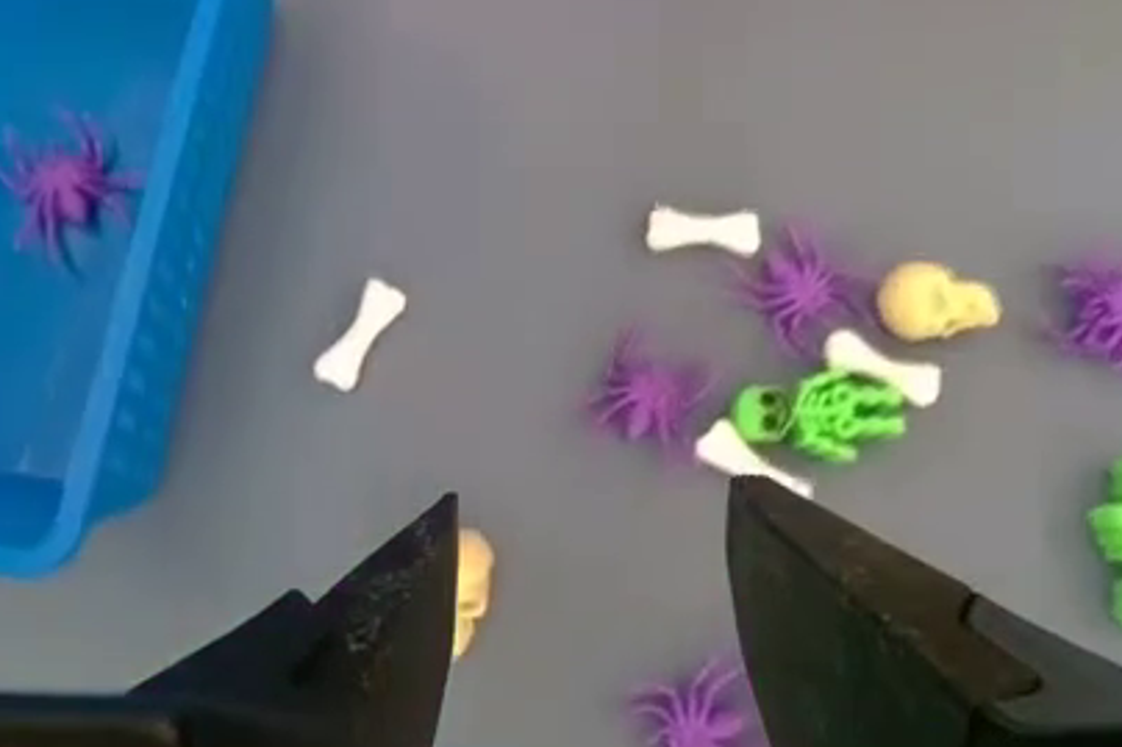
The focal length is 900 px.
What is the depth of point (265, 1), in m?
0.20
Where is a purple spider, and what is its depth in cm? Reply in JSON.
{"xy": [65, 184], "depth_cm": 19.7}
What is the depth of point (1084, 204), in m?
0.20
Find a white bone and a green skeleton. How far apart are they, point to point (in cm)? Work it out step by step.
White bone: pixel (384, 301), depth: about 19.3 cm
Green skeleton: pixel (834, 415), depth: about 18.4 cm
Offset in the image plane: about 9.6 cm
Depth offset = 19.3 - 18.4 = 0.9 cm
Distance = sqrt(offset in the image plane^2 + depth offset^2) = sqrt(9.6^2 + 0.9^2) = 9.6 cm
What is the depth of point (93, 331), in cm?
19.4
